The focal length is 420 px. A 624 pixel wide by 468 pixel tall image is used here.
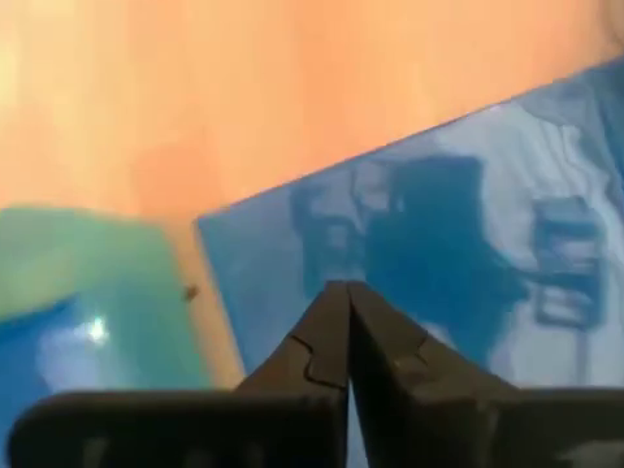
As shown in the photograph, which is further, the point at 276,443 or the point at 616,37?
the point at 616,37

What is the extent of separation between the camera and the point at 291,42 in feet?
0.551

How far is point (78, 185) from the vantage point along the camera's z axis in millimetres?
201

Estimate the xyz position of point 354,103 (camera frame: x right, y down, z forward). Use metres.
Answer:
(0.016, -0.051, 0.163)

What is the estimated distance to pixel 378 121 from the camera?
161mm

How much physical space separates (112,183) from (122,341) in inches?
2.89

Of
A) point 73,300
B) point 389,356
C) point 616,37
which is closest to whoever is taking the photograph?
point 389,356

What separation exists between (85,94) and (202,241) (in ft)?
0.303

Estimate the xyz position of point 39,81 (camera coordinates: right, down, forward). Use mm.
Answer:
(-135, -76, 202)

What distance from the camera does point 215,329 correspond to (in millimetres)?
187

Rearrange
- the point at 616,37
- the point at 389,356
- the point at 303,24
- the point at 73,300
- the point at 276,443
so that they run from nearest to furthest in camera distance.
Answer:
the point at 276,443, the point at 389,356, the point at 616,37, the point at 303,24, the point at 73,300

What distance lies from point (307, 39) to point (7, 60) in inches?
6.24

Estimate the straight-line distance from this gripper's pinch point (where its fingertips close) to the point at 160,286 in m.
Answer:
0.113

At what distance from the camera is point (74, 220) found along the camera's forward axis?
7.97 inches

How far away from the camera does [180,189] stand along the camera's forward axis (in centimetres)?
18.6

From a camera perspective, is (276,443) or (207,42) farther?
(207,42)

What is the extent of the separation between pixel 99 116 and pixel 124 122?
1.4 centimetres

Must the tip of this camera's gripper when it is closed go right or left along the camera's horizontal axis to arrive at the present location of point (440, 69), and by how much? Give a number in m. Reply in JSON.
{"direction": "right", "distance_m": 0.039}

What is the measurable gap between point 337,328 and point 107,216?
16.0 cm

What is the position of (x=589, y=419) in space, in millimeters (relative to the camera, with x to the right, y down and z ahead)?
(23, 15, 34)

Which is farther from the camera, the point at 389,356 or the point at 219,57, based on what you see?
the point at 219,57

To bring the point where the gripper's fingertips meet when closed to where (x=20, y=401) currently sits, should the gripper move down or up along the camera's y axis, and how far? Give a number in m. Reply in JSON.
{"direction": "down", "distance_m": 0.060}

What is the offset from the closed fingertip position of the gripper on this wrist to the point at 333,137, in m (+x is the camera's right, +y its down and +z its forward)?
(0.001, -0.056, 0.057)

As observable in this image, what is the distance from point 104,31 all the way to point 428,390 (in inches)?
8.21

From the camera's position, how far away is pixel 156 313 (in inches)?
7.53

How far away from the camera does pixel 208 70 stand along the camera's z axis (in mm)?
178

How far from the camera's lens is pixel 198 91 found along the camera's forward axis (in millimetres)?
181
